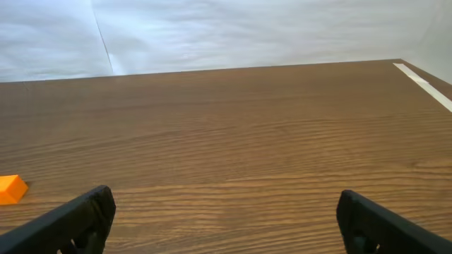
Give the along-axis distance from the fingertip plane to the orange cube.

14.6 centimetres

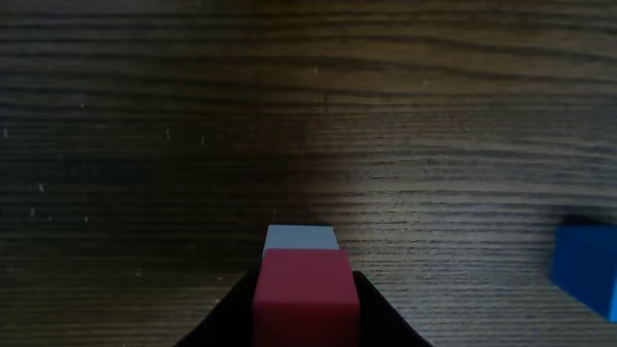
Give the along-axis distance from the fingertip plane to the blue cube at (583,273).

2.6 centimetres

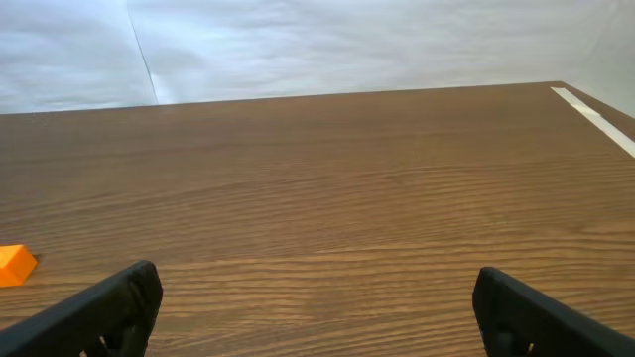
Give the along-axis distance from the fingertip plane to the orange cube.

14.6 centimetres

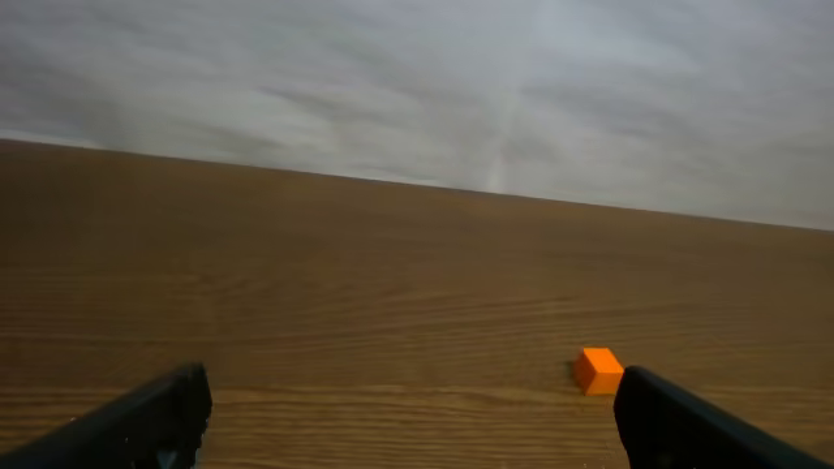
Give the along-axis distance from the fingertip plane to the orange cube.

19.3 centimetres

